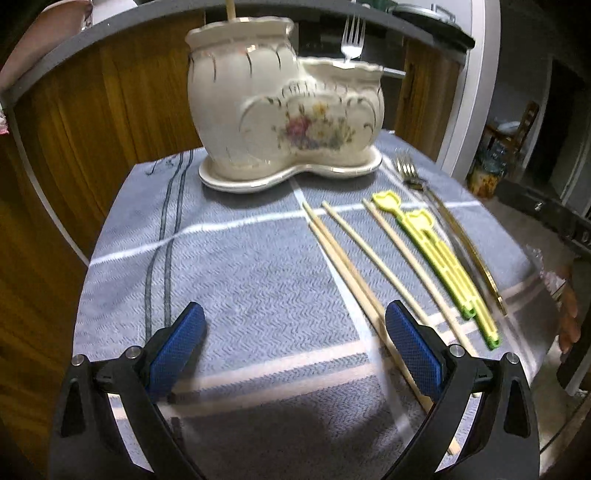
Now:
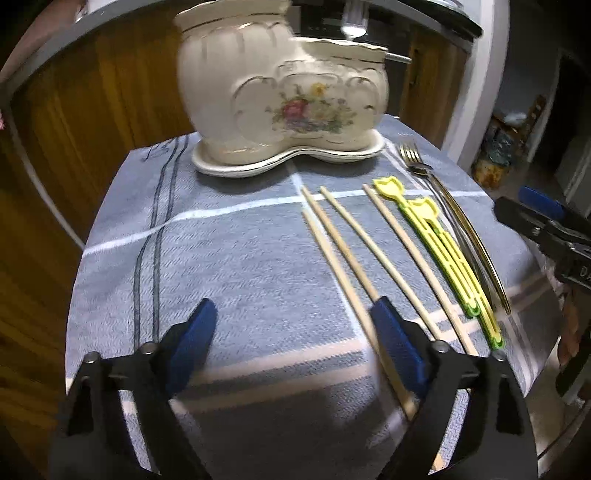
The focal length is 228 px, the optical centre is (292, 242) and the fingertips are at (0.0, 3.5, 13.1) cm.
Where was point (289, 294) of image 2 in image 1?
[296, 302]
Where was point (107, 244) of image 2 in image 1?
[116, 255]
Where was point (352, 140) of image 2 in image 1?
[351, 156]
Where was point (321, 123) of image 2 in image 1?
[323, 141]
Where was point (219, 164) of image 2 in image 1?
[226, 180]
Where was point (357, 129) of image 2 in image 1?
[356, 146]
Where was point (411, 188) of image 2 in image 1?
[407, 201]
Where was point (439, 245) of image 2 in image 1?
[435, 253]
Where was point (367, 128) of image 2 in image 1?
[365, 145]
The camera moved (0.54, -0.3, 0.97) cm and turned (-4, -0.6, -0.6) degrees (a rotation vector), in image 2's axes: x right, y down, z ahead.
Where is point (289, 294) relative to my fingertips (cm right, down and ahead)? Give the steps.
Same point in image 1: (296, 302)
Lens distortion: too large to triangulate
Depth by eye ≈ 12.7 cm
Right of the camera = (x - centre x) × depth / focal length = (289 - 292) × 12.7 / 228 = -0.2 cm
Down from the camera = (y - centre y) × depth / focal length = (294 - 242) × 12.7 / 228 = 2.9 cm
Offset = (right, down, depth) - fingertips = (-0.2, 2.9, 12.7) - (0.0, 3.5, 13.1) = (-0.2, -0.6, -0.4) cm
Would closing now pinch that exact spot? yes
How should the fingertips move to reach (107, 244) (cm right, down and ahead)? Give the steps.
Same point in image 1: (116, 255)
Lens distortion: too large to triangulate
Depth by eye ≈ 14.7 cm
Right of the camera ≈ -15.8 cm
Down from the camera ≈ 0.2 cm
Offset = (right, down, depth) - fingertips = (-15.8, 0.2, 14.7) - (0.0, 3.5, 13.1) = (-15.8, -3.3, 1.6) cm
Would closing now pinch that exact spot? no
